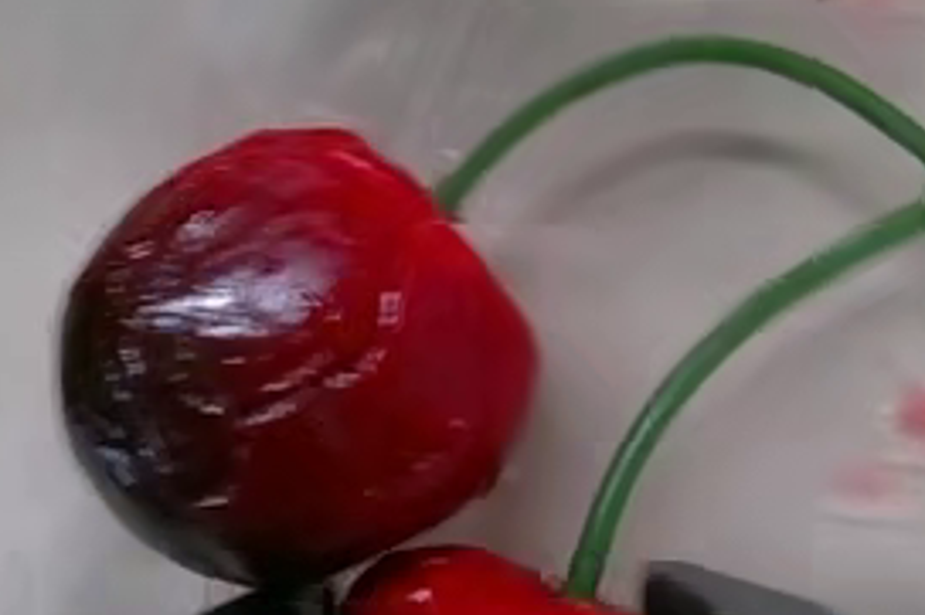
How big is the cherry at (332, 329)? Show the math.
Physical size ≈ 2.9 cm
Endpoints: (106, 499), (457, 236)
Apparent size = √((457 - 106)² + (499 - 236)²) = 439 px
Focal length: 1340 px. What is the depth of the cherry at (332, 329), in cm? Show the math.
Depth = focal length · physical size / apparent size = 1340 · 2.9 / 439 = 8.9 cm
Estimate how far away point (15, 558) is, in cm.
11.3
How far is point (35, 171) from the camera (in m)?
0.108
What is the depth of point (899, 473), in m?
0.099
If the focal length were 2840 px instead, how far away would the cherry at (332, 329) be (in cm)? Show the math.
Depth = focal length · physical size / apparent size = 2840 · 2.9 / 439 = 18.8 cm
